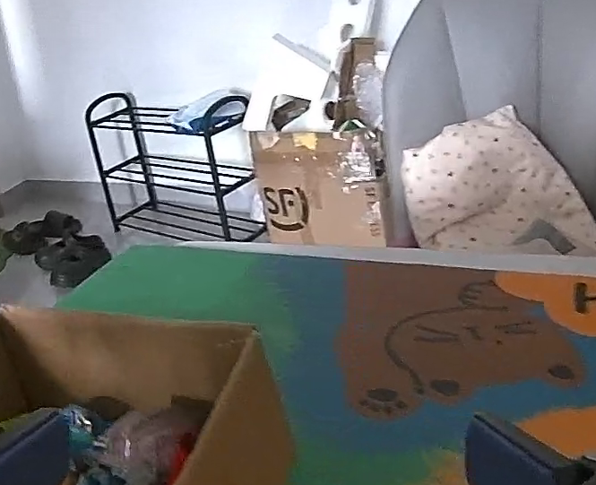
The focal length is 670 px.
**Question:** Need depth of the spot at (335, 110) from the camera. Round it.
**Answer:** Roughly 186cm from the viewpoint.

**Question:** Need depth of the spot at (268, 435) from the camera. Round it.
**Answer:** Roughly 29cm from the viewpoint.

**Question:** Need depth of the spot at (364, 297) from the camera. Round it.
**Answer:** Roughly 50cm from the viewpoint.

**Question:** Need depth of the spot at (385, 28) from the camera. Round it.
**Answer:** Roughly 187cm from the viewpoint.

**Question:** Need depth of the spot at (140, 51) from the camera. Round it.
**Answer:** Roughly 232cm from the viewpoint.

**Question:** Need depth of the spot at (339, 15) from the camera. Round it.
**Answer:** Roughly 186cm from the viewpoint.

